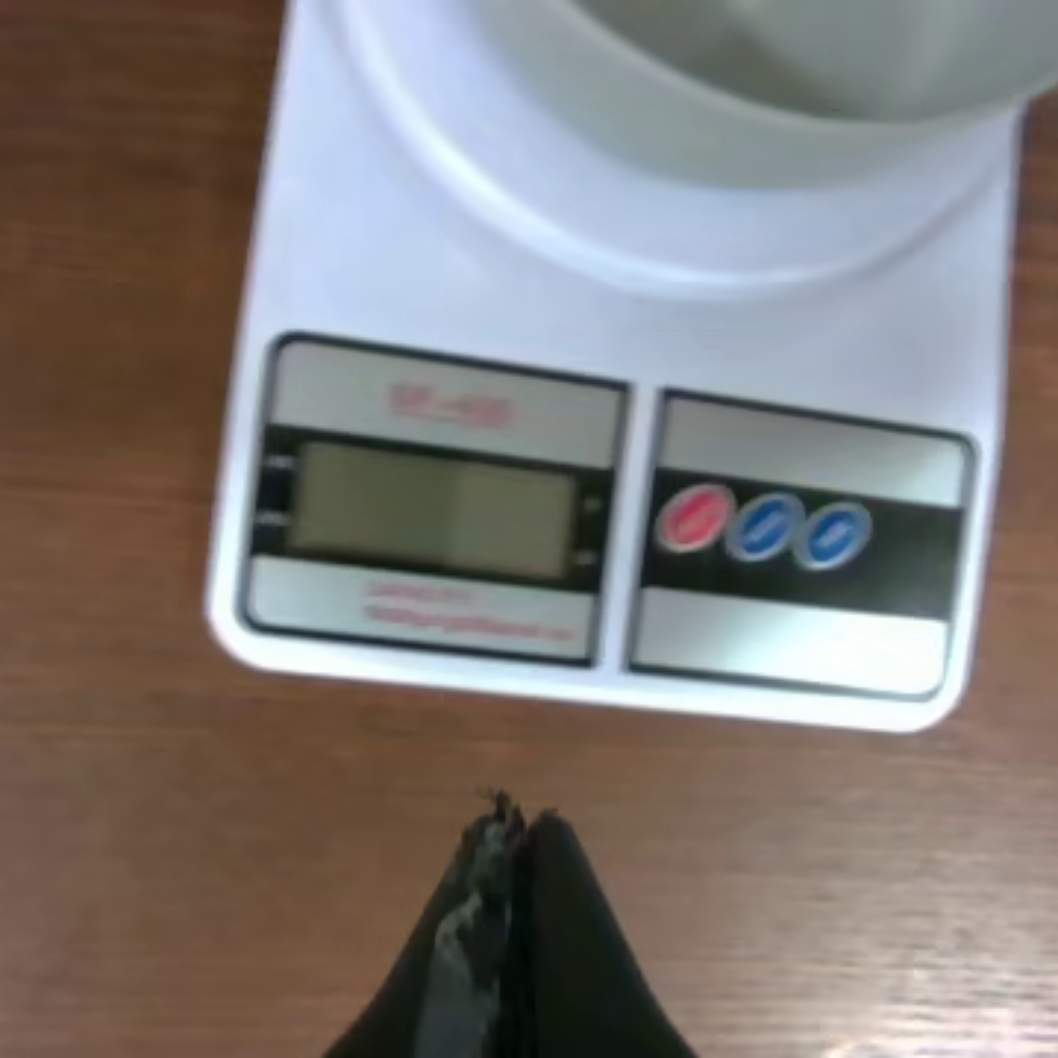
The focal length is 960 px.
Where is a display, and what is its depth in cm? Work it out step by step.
Position in the image: (462, 515)
Edges: (296, 494), (570, 530)
Span in pixels = √((570 - 296)² + (530 - 494)²) = 276 px
Real span ≈ 5.2 cm
Depth = focal length · real span / span in pixels = 960 · 5.2 / 276 = 18.1 cm
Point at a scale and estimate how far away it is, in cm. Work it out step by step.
Position in the image: (612, 430)
Edges: (243, 323), (1000, 407)
Span in pixels = √((1000 - 243)² + (407 - 323)²) = 762 px
Real span ≈ 15.3 cm
Depth = focal length · real span / span in pixels = 960 · 15.3 / 762 = 19.3 cm
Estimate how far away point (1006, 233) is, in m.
0.203
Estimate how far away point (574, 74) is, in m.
0.149
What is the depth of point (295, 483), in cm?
17.6
